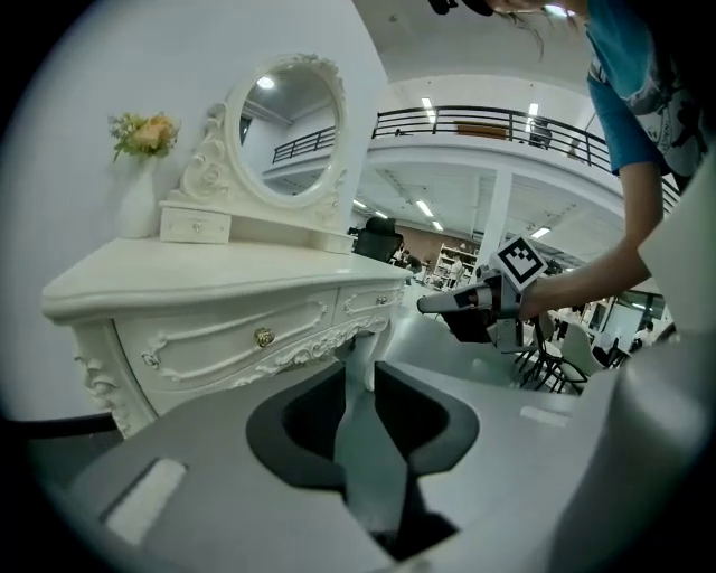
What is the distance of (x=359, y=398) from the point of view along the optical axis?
89.0 cm

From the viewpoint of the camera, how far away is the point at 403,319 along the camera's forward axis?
7.682ft

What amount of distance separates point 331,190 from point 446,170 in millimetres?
2789

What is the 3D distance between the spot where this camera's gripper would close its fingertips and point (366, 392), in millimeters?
1036

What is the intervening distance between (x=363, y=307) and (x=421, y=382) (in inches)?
17.33

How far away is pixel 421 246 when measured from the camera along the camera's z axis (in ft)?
18.206

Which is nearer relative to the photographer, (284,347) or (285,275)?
(285,275)

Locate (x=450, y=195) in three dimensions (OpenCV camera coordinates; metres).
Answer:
(2.156, -2.199, 3.548)

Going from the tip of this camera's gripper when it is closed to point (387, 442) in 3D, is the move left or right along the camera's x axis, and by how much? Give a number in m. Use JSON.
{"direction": "right", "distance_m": 0.122}

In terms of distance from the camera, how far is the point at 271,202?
0.517 m

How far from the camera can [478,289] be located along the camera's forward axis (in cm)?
20.7

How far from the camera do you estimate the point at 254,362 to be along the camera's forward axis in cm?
24.2

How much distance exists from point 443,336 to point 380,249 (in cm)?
146.6

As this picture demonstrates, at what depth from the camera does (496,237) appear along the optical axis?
1.855 meters

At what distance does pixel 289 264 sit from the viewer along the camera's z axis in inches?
13.23

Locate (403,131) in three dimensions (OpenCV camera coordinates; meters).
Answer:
(0.802, -2.949, 2.521)

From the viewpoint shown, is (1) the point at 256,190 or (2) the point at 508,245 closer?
(2) the point at 508,245

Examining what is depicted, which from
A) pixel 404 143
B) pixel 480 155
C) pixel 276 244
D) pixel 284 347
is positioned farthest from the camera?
pixel 404 143

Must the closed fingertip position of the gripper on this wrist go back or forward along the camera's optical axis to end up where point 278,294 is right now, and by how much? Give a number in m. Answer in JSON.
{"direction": "forward", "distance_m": 0.137}

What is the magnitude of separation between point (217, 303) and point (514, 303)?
382mm

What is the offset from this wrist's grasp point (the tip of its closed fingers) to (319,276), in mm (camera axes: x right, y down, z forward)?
(-88, -70, 207)

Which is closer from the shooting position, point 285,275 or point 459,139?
point 285,275

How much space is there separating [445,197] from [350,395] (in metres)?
4.609

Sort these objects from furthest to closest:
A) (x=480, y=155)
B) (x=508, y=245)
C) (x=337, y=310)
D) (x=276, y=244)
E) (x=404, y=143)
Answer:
1. (x=404, y=143)
2. (x=480, y=155)
3. (x=276, y=244)
4. (x=337, y=310)
5. (x=508, y=245)

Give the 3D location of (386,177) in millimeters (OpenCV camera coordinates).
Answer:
(594, -2551, 3561)

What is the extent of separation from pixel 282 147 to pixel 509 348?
853 millimetres

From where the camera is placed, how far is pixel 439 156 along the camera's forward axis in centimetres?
213.2
